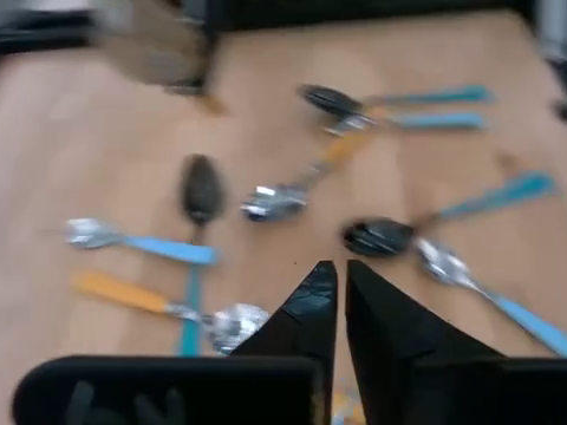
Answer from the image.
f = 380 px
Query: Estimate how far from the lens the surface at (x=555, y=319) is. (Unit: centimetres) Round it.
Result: Approx. 26 centimetres.
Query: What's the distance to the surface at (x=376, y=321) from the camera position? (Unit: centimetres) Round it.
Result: Approx. 7 centimetres.
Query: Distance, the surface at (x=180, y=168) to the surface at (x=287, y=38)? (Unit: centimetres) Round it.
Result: Approx. 25 centimetres.
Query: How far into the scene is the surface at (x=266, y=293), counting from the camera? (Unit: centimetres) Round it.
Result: Approx. 31 centimetres.
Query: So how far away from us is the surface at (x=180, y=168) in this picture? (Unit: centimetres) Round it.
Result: Approx. 40 centimetres.
